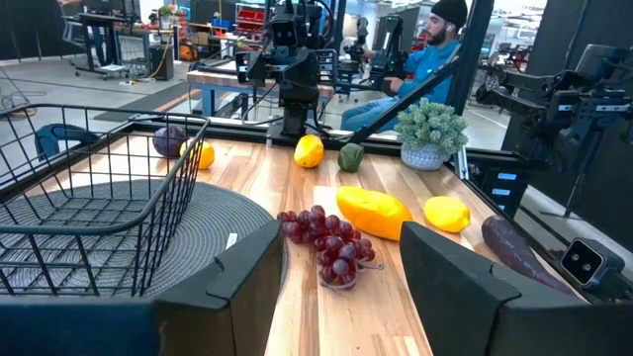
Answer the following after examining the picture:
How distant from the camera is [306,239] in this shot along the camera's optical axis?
39.7 cm

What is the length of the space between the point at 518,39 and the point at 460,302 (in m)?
4.928

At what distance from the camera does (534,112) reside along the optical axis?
28.05 inches

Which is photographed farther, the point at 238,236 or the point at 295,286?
the point at 238,236

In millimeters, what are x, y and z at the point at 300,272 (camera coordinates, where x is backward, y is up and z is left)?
(-358, -102, 21)

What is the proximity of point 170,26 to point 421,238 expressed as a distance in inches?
192.69

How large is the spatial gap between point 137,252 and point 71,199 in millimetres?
286

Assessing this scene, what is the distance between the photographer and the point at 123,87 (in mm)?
4089

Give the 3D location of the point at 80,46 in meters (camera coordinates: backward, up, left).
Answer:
(-4.416, 1.869, 3.321)

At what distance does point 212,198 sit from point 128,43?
16.239 feet

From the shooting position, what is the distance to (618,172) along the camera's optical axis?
208.4 centimetres

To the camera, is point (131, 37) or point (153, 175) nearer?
point (153, 175)

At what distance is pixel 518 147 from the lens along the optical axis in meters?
0.819

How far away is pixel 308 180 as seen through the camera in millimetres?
587

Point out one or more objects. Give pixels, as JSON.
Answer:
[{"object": "person", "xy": [434, 49]}]

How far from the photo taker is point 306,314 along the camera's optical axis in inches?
12.02

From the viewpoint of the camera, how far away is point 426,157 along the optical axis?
0.671m

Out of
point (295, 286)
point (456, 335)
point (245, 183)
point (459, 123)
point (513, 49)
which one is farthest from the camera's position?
point (513, 49)
